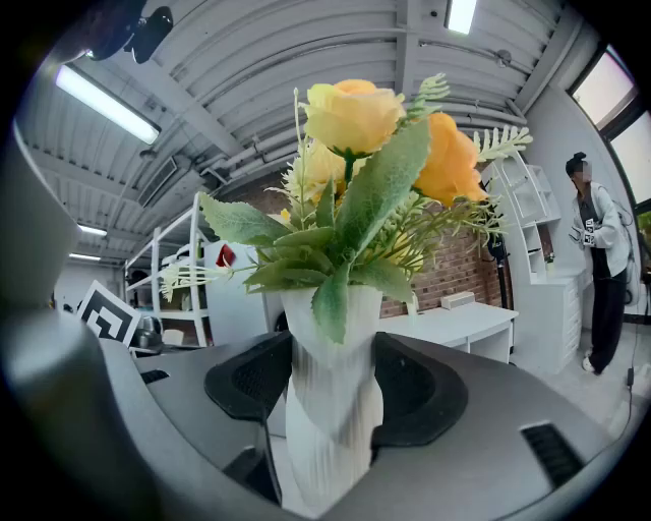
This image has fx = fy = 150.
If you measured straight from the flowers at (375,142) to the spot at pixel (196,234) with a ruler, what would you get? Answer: around 60.3 inches
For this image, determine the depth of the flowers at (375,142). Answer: around 2.4 inches
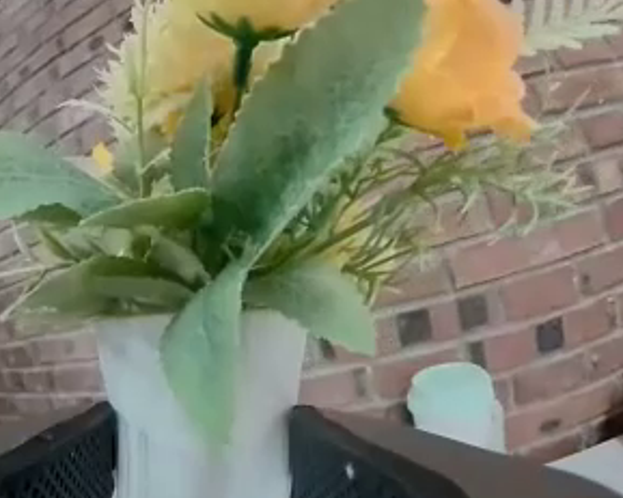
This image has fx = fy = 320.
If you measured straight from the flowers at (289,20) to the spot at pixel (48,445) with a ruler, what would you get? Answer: around 4.4 inches
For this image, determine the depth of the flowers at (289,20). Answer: around 2.6 inches
